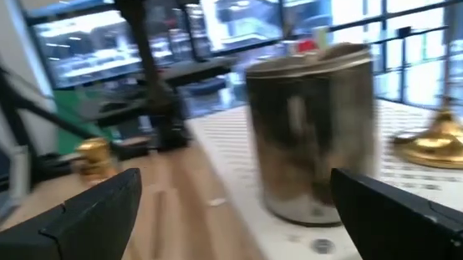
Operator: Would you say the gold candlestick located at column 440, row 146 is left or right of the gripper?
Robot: right
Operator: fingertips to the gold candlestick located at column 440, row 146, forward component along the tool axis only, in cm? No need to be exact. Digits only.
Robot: 8
